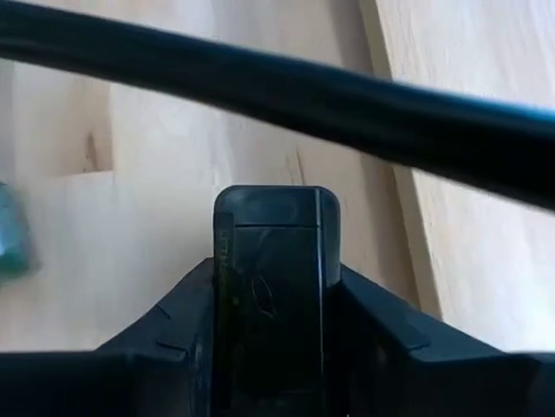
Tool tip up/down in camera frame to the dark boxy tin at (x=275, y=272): up
